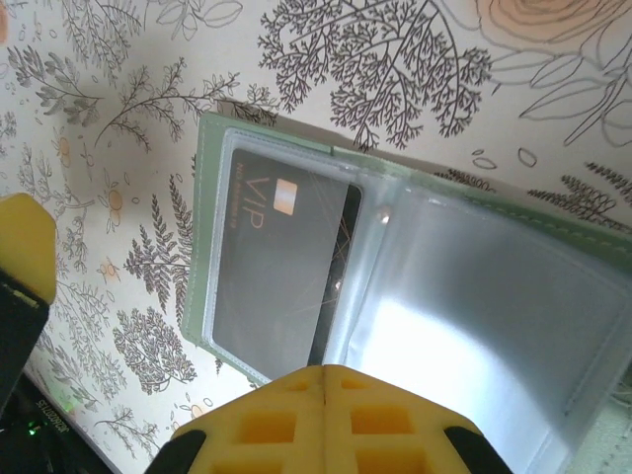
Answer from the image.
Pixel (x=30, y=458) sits 29 centimeters from the camera.
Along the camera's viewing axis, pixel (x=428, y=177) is 11 centimeters out.
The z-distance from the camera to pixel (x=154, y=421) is 23 centimeters.
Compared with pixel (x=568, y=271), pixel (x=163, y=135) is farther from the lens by 8 centimeters.
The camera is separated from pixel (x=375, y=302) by 13 centimeters.
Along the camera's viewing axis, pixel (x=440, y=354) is 12 centimeters out.
